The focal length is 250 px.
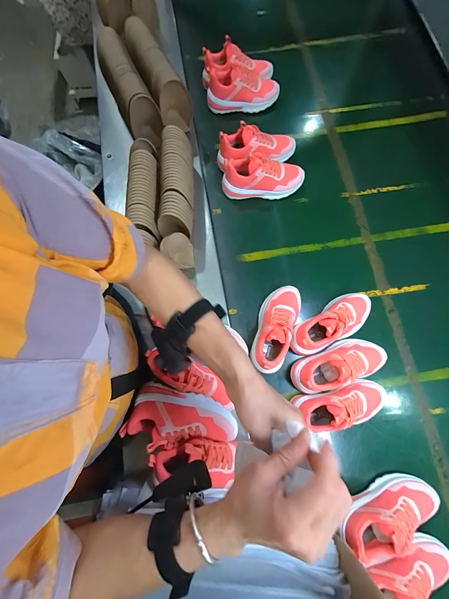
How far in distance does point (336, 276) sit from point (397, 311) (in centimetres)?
16.2

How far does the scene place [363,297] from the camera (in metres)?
0.577

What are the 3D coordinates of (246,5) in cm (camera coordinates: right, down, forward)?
(7.6, -102.5, 88.7)

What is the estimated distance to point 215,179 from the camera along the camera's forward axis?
706mm

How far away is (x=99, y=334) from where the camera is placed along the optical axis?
26.5cm

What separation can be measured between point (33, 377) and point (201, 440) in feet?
1.092

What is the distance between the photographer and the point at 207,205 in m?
0.655

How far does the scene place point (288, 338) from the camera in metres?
0.519

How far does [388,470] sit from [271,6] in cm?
140.1

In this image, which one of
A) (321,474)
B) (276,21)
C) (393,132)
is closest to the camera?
(321,474)

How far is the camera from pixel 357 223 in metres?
0.659

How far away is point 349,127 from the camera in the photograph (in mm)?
745

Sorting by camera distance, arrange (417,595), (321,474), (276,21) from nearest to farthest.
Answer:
(321,474) → (417,595) → (276,21)

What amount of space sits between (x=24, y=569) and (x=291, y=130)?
0.987 m

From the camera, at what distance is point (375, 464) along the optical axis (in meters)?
0.539

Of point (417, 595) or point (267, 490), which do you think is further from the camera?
point (417, 595)

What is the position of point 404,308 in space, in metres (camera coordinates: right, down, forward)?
(0.433, 0.021, 0.613)

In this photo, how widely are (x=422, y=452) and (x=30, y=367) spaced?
71.2 cm

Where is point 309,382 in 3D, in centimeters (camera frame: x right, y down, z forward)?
(16.3, 15.8, 48.6)

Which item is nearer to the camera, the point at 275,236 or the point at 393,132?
the point at 275,236

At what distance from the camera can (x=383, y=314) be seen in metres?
0.607

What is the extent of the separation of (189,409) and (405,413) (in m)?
0.471

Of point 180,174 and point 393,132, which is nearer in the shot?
point 180,174
